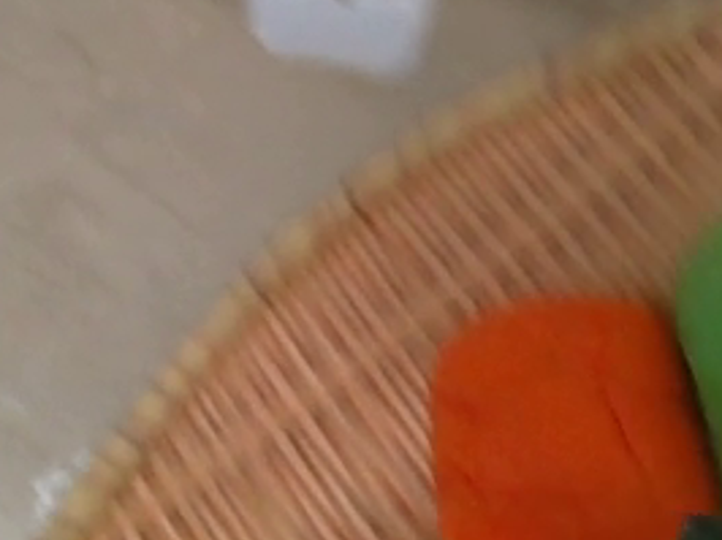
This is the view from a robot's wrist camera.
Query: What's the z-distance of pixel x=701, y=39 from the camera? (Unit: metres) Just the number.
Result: 0.241
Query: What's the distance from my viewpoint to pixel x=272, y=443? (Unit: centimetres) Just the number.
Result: 24.8
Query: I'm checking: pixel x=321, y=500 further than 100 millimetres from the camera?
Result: yes
